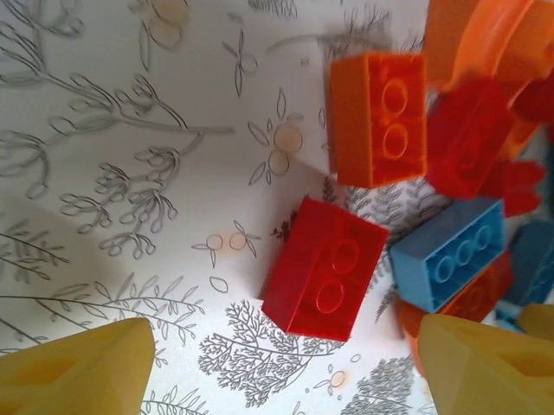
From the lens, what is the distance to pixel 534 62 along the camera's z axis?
0.160 m

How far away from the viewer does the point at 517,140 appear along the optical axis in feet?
0.606

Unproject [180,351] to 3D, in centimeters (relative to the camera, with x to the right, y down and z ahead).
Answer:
(-3.6, 5.3, 12.3)

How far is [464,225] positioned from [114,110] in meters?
0.155

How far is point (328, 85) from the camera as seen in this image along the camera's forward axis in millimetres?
135

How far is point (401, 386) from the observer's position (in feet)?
0.648

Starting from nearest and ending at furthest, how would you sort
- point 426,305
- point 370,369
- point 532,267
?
point 426,305
point 370,369
point 532,267

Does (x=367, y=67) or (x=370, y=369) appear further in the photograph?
(x=370, y=369)

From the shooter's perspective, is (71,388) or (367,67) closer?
(71,388)

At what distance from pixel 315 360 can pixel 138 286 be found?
0.300 ft

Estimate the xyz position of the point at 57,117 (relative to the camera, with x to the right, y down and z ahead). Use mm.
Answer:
(-61, -25, 92)

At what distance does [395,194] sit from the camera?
6.52 inches

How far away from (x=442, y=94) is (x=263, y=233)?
115 mm

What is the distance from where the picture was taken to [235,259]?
0.419 ft

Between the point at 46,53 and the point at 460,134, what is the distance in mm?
153

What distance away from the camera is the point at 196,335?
125 mm

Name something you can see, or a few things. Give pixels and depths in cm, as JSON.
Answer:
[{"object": "red brick", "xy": [325, 266], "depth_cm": 12.3}, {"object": "blue brick", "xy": [450, 251], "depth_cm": 16.4}, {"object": "orange brick", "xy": [378, 117], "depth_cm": 12.6}]

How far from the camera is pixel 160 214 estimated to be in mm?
111
